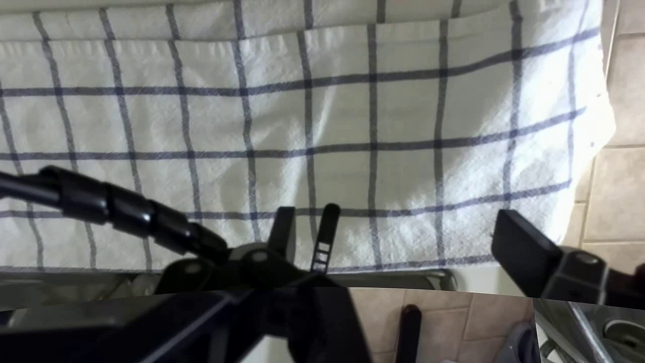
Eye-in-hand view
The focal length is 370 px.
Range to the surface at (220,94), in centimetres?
About 21.1 centimetres
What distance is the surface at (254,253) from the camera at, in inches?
About 4.5 inches
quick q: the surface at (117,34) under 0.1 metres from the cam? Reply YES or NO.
NO
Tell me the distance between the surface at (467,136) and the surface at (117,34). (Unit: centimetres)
About 19.8 centimetres
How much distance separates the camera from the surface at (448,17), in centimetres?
About 19.0 centimetres
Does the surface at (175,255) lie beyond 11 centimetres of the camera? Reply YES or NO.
YES
